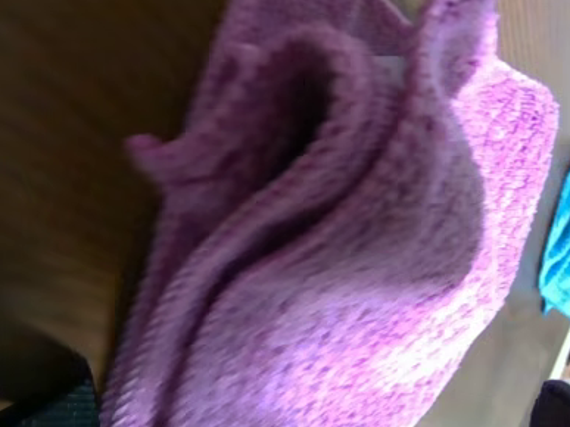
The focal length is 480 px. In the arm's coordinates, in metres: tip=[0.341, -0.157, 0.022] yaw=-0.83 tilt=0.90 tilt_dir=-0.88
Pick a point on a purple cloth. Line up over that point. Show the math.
Purple cloth: pixel (351, 171)
Spot straight below the gripper: (272, 384)
Gap right in the picture ≈ -0.001 m
Gap up in the picture ≈ 0.051 m
Picture right, in the arm's axes = (cos(yaw), sin(yaw)) = (cos(-0.83), sin(-0.83)) = (0.675, -0.738)
Picture up, in the arm's axes = (-sin(yaw), cos(yaw)) = (0.738, 0.675)
Move = gap right × picture right + gap up × picture up = -0.001 × (0.675, -0.738) + 0.051 × (0.738, 0.675) = (0.037, 0.035) m
Target = tip + move = (0.341, -0.157) + (0.037, 0.035) = (0.378, -0.122) m
Distance to move = √(0.037² + 0.035²) = 0.051 m
Lined up before the move (within 0.02 m)? 0.051 ≥ 0.02, so no
